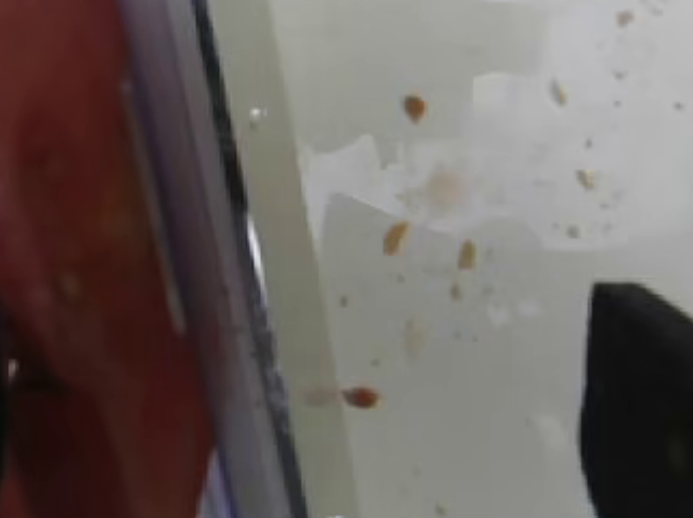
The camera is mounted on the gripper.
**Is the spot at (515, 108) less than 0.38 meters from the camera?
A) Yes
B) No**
A

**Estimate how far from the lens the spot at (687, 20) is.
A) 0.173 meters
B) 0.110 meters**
A

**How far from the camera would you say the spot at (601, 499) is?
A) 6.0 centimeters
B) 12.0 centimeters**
B

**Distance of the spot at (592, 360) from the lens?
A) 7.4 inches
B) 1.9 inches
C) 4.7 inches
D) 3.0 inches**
C

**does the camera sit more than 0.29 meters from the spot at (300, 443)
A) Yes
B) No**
B

